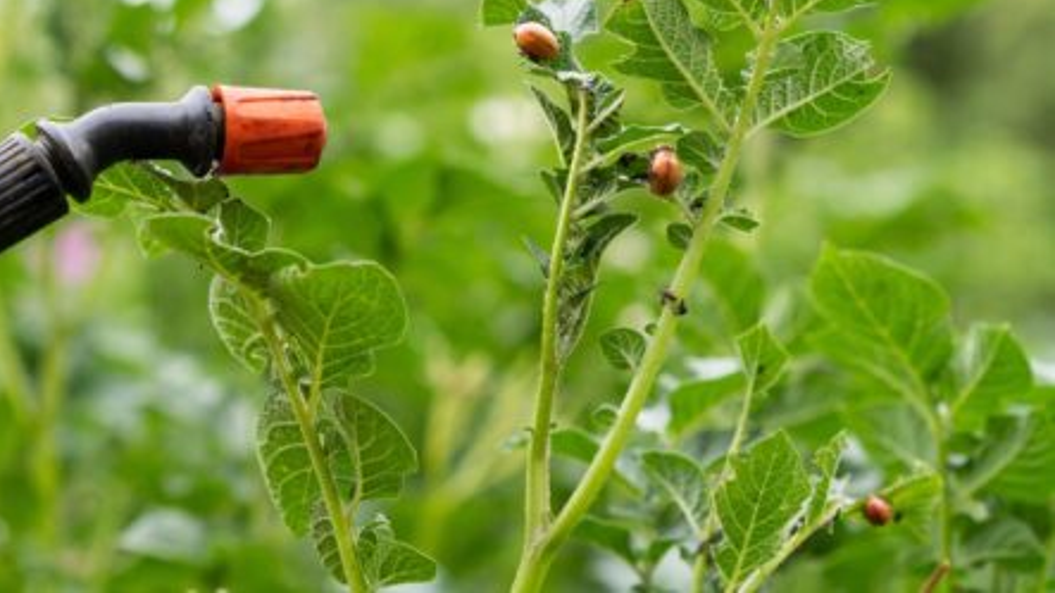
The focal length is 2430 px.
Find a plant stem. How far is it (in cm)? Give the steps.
Location: (551, 344)
Endpoints: (527, 548), (579, 91)
Apparent size = sqrt((579 - 527)^2 + (548 - 91)^2) = 460 px
Physical size ≈ 10.7 cm
Distance from the camera = focal length * physical size / apparent size = 2430 * 10.7 / 460 = 56.5 cm
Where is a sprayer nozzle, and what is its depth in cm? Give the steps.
Location: (270, 129)
Endpoints: (225, 127), (325, 136)
Apparent size = sqrt((325 - 225)^2 + (136 - 127)^2) = 100 px
Physical size ≈ 2.3 cm
Distance from the camera = focal length * physical size / apparent size = 2430 * 2.3 / 100 = 55.9 cm
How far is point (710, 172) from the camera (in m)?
0.60
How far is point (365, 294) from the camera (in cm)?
56.6
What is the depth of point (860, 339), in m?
0.71
